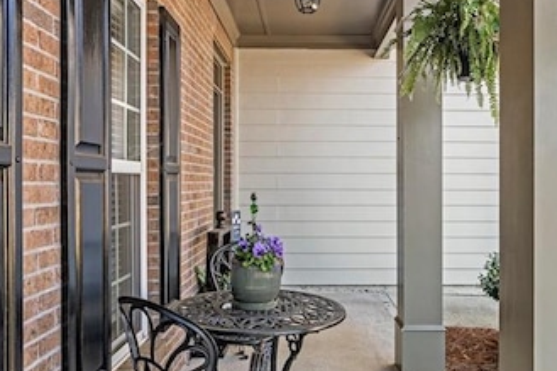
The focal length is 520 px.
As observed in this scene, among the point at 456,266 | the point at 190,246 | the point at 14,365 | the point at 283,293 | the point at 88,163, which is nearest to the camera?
the point at 14,365

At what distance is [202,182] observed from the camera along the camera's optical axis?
15.4 ft

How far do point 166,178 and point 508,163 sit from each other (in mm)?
2186

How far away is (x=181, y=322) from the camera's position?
5.78 feet

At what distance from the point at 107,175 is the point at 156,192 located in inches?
36.2

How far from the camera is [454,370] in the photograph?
3.82 meters

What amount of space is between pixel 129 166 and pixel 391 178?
4238 millimetres

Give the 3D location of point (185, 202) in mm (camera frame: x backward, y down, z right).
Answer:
(-3955, 127, -690)

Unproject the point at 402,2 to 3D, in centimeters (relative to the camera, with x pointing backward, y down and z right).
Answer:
(-378, -136, 93)

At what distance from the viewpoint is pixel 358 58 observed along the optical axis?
6.48 metres

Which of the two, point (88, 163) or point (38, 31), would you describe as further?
point (88, 163)

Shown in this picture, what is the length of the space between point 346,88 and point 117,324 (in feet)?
15.1

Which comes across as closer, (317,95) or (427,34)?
(427,34)

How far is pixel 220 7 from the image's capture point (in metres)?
5.23

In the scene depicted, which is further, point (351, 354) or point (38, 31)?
point (351, 354)

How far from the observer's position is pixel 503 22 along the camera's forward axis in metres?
1.71

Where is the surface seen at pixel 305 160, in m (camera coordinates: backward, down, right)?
(-6.56, -0.32, 0.36)

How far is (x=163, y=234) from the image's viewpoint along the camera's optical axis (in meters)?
3.21

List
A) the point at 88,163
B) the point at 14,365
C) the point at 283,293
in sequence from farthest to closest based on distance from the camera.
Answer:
1. the point at 283,293
2. the point at 88,163
3. the point at 14,365

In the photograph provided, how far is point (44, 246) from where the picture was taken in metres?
1.79

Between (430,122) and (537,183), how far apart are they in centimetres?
215

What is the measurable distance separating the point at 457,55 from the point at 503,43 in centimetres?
113

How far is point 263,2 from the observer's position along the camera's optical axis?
17.0 ft
